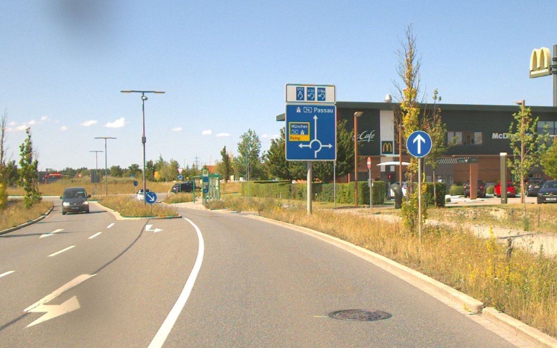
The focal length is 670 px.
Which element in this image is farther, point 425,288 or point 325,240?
point 325,240

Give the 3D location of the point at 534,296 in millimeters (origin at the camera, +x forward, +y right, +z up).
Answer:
(7863, 3063, -1403)

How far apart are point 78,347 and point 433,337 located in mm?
3501

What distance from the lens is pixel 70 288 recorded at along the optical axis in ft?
35.3

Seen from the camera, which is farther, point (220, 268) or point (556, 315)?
point (220, 268)

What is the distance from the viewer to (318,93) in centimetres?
3260

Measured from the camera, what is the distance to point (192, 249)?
1723 centimetres

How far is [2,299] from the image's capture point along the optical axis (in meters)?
9.83

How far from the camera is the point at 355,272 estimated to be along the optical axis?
12.2 meters

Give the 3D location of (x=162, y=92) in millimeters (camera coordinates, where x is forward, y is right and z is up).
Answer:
(41325, -6980, 4690)

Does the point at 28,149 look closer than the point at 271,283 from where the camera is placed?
No

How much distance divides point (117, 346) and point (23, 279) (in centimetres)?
624

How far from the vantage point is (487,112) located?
75.4 meters

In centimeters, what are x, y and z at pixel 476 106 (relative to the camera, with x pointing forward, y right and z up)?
(7322, 2179, 710)

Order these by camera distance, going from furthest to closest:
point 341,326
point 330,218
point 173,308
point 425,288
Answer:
point 330,218, point 425,288, point 173,308, point 341,326

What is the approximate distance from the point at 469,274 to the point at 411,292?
131cm

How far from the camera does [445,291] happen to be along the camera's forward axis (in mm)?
9646

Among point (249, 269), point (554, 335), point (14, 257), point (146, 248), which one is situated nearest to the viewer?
point (554, 335)

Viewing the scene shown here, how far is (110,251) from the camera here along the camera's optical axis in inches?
680

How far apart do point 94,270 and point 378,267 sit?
544 centimetres

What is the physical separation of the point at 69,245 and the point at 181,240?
3.14 metres

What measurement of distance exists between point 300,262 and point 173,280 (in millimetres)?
3335

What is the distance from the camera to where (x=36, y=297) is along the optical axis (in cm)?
997
